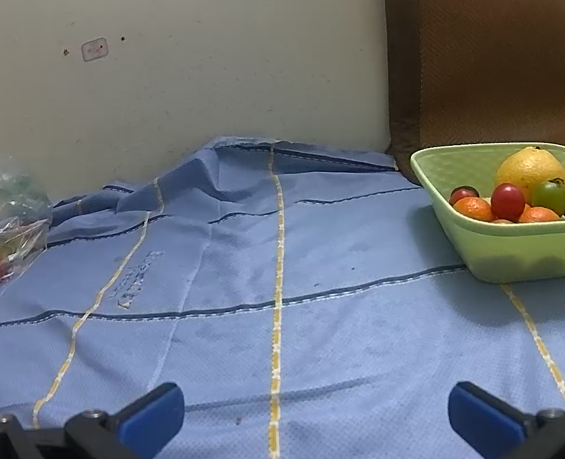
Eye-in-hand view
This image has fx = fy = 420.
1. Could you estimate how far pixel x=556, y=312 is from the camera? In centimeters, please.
22.2
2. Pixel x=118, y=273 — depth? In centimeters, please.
36.5
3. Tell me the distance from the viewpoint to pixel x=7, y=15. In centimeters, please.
40.9
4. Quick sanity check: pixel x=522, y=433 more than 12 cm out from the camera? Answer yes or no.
No
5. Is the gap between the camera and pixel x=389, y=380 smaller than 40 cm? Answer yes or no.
Yes
